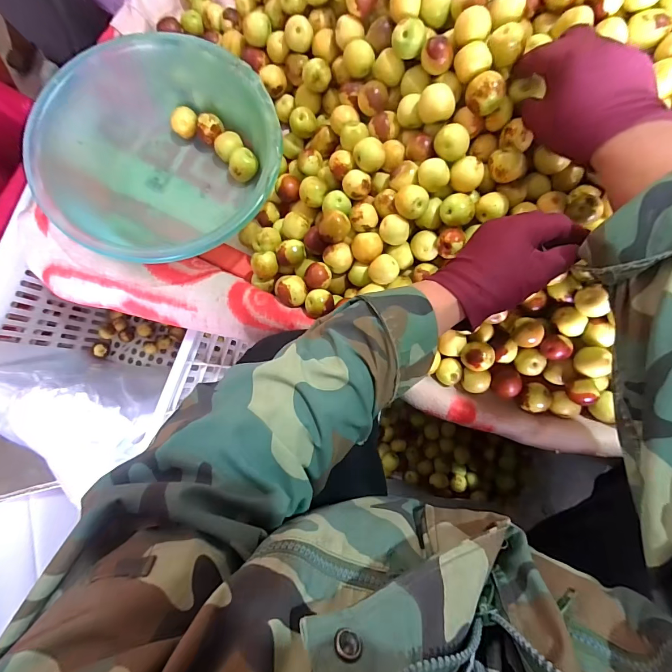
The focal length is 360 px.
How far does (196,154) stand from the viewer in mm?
496

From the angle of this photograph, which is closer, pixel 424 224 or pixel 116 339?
pixel 424 224

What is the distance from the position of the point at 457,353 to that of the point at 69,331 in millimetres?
728

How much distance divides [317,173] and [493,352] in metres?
0.29

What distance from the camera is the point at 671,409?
0.23 meters

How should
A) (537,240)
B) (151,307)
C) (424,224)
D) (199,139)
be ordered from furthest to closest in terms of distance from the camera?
(199,139), (151,307), (424,224), (537,240)

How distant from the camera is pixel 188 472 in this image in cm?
23.9

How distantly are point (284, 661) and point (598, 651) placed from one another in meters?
0.17

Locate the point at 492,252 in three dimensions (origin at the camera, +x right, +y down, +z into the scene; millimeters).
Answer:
(128, -68, 296)

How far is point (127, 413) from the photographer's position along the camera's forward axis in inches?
19.68

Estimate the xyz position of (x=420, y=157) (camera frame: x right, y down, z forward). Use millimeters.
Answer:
(91, -192, 390)

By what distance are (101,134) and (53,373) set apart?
1.254 ft

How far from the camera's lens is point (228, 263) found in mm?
480

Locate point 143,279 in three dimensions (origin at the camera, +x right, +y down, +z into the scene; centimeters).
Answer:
(-22.8, -6.7, 43.1)

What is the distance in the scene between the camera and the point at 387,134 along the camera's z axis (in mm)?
405

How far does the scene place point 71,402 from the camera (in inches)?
18.99

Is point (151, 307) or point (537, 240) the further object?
point (151, 307)

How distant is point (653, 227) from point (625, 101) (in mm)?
107

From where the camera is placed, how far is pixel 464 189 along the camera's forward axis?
38.3 centimetres

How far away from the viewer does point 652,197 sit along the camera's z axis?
254mm

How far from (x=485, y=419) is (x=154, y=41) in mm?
610

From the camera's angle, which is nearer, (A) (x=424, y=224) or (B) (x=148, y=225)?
(A) (x=424, y=224)

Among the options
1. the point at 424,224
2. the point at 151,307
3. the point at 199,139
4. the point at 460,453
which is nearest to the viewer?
the point at 424,224
